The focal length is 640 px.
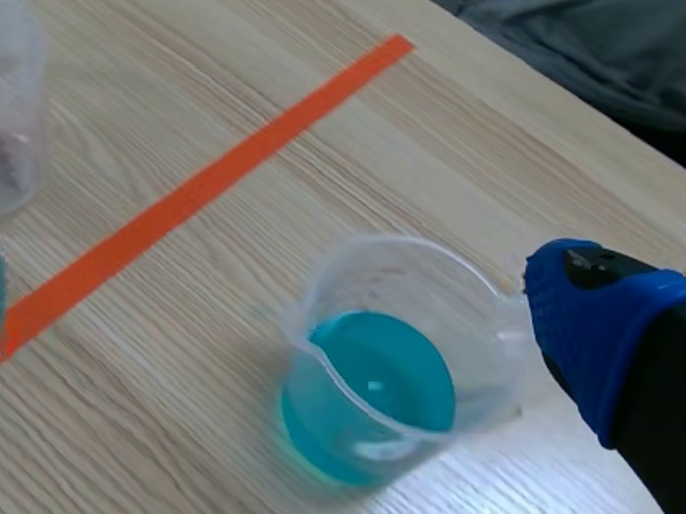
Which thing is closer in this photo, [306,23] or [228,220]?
[228,220]

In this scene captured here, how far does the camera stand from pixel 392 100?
45.6 cm

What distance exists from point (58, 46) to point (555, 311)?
39.9cm

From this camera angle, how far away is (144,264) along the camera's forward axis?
1.111 feet

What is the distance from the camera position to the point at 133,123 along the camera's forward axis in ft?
1.274

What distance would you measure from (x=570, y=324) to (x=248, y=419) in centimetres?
23.1

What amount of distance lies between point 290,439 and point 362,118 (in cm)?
22.9

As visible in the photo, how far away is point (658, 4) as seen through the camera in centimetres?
62.6

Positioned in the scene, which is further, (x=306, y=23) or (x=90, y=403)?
(x=306, y=23)

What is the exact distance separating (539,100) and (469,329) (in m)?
0.271

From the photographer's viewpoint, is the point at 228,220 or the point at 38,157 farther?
the point at 228,220

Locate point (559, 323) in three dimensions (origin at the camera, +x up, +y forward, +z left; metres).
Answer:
(-0.011, 0.106, -0.035)

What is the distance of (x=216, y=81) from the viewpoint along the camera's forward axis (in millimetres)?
424

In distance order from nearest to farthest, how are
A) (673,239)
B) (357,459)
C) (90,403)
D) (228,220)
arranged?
(357,459) < (90,403) < (228,220) < (673,239)

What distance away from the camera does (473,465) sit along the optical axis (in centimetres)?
32.4

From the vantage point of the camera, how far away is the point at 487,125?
18.40 inches

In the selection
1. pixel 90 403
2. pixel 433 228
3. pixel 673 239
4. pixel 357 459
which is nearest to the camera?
pixel 357 459

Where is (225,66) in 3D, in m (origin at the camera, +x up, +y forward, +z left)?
(0.131, 0.434, 0.081)

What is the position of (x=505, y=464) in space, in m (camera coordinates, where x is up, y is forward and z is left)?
(-0.105, 0.329, -0.082)

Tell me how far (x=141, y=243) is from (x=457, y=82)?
272 mm

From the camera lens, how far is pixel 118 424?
0.955 feet

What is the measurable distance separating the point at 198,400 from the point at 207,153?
0.514 ft

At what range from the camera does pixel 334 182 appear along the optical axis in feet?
1.320
